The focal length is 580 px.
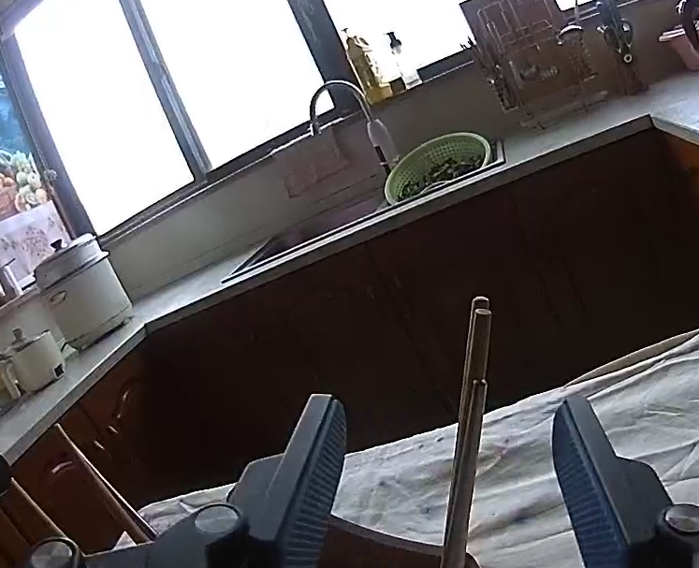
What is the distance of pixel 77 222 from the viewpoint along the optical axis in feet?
7.74

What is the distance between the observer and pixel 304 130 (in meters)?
2.01

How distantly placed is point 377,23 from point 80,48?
1.30 m

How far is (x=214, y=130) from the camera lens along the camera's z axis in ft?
7.06

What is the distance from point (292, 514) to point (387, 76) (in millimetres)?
1824

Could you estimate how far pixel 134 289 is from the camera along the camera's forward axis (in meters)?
2.28

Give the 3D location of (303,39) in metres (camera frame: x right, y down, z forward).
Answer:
(-0.185, -0.865, 1.933)

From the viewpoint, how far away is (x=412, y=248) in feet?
4.33

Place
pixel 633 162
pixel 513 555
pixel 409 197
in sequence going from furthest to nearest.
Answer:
pixel 409 197, pixel 633 162, pixel 513 555

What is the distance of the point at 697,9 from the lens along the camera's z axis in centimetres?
103.5

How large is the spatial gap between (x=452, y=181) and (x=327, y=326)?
0.47 metres

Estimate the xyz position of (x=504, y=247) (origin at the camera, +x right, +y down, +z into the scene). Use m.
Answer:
(0.349, -0.082, 1.266)

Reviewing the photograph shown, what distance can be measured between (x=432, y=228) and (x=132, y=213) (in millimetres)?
1552

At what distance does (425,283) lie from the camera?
1.34m

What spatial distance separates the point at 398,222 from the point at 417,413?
52.0 centimetres

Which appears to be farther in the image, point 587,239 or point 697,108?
point 587,239

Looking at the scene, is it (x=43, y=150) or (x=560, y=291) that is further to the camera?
(x=43, y=150)

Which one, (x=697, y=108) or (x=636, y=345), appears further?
(x=636, y=345)

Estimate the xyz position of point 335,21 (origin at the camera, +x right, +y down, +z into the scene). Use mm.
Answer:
(-73, -920, 1895)

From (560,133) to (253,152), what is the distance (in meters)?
1.19

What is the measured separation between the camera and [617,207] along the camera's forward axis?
1.16 meters

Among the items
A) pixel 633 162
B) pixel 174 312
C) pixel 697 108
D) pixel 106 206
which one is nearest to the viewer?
pixel 697 108

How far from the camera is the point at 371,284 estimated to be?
1375mm
